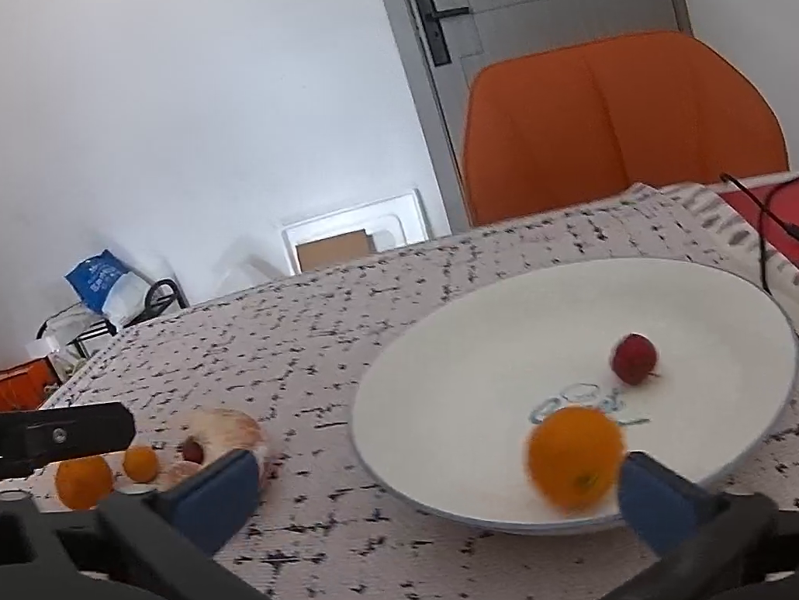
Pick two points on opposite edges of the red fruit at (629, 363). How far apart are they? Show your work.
Actual size ≈ 2.3 cm
Endpoints: (617, 376), (651, 343)
Apparent size = √((651 − 617)² + (376 − 343)²) = 47 px
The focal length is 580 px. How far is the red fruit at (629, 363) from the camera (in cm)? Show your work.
Depth = focal length × actual size / apparent size = 580 × 2.3 / 47 = 28.4 cm
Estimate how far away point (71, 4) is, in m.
1.547
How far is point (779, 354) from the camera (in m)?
0.214
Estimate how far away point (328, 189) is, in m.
1.825
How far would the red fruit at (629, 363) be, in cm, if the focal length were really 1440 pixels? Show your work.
Depth = focal length × actual size / apparent size = 1440 × 2.3 / 47 = 70.5 cm
